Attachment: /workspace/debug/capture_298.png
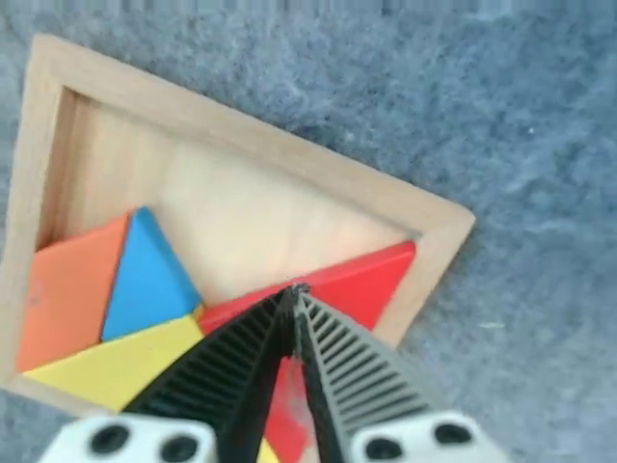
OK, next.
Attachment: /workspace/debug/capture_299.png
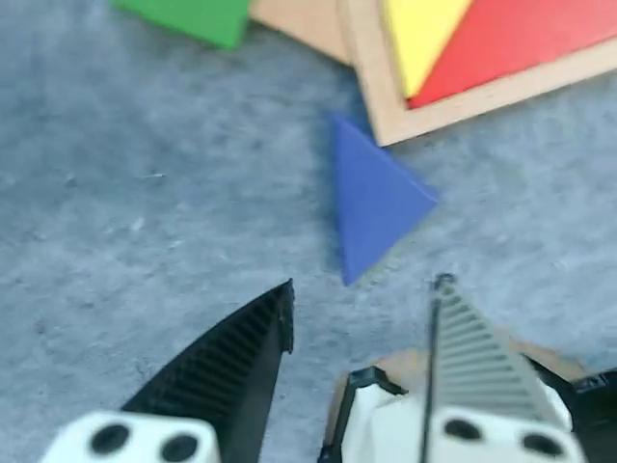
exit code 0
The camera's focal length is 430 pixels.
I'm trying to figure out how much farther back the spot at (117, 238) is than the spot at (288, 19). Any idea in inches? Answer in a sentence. From the camera, the spot at (117, 238) is more distant than the spot at (288, 19) by 1.8 inches.
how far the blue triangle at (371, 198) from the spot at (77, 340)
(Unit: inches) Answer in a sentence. The blue triangle at (371, 198) and the spot at (77, 340) sit about 5.6 inches from each other.
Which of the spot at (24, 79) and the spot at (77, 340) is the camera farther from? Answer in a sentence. Given the spot at (24, 79) and the spot at (77, 340), the farther one from the lens is the spot at (77, 340).
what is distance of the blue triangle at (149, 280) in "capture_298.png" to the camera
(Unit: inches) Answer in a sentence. In camera coordinates, the blue triangle at (149, 280) in "capture_298.png" has a depth of 5.0 inches.
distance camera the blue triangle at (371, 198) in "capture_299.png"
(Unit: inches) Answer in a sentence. The blue triangle at (371, 198) in "capture_299.png" is at a depth of 5.8 inches.
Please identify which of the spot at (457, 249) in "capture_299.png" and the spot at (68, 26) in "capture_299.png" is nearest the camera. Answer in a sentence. Measured from the camera, the closer of the spot at (457, 249) in "capture_299.png" and the spot at (68, 26) in "capture_299.png" is the spot at (68, 26) in "capture_299.png".
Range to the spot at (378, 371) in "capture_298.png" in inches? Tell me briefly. The spot at (378, 371) in "capture_298.png" sits 3.4 inches from the camera.
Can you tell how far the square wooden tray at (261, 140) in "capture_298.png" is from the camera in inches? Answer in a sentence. The estimated depth of the square wooden tray at (261, 140) in "capture_298.png" from the camera is 4.5 inches.
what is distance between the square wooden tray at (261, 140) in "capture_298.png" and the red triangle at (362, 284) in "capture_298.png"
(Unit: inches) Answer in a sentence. The estimated distance from the red triangle at (362, 284) in "capture_298.png" to the square wooden tray at (261, 140) in "capture_298.png" is 1.9 inches.
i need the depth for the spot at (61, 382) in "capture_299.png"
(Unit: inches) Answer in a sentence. Relative to the camera, the spot at (61, 382) in "capture_299.png" sits at a depth of 8.0 inches.
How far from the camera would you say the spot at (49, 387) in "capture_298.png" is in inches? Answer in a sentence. Seen from the camera, the spot at (49, 387) in "capture_298.png" lies at a depth of 5.8 inches.
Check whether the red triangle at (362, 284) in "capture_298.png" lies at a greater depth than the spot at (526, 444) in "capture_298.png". No
